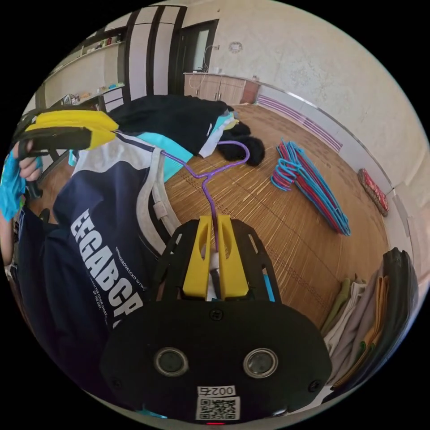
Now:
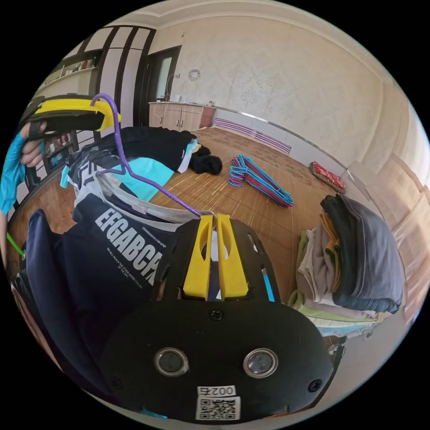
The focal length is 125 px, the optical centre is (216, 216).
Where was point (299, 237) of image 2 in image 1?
[341, 286]
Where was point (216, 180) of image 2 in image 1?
[253, 175]
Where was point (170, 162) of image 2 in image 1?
[189, 141]
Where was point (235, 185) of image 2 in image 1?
[280, 188]
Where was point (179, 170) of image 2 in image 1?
[201, 153]
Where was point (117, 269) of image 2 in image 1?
[92, 302]
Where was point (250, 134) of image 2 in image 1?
[298, 119]
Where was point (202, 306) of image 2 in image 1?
on the gripper
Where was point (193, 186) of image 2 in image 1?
[217, 181]
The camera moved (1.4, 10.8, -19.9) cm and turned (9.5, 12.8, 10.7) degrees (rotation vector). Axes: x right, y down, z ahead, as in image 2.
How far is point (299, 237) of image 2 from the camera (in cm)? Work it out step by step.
In image 1: (341, 286)
Lens distortion: too large to triangulate
Depth ≈ 52.7 cm
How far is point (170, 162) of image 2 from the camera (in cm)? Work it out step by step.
In image 1: (189, 141)
Lens distortion: too large to triangulate
Depth ≈ 57.2 cm
